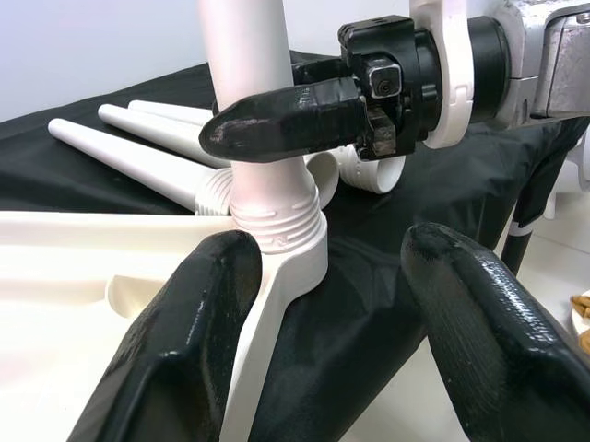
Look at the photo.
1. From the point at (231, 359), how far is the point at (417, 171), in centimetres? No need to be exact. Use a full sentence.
The vector from the point at (231, 359) to the point at (417, 171) has a length of 28 centimetres.
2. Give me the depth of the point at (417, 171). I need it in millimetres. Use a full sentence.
The range from the camera to the point at (417, 171) is 322 millimetres.
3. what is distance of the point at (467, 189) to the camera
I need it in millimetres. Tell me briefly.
The point at (467, 189) is at a depth of 301 millimetres.
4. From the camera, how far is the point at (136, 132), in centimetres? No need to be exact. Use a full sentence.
Relative to the camera, the point at (136, 132) sits at a depth of 41 centimetres.
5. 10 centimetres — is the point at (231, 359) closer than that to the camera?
Yes
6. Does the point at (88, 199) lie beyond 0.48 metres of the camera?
No
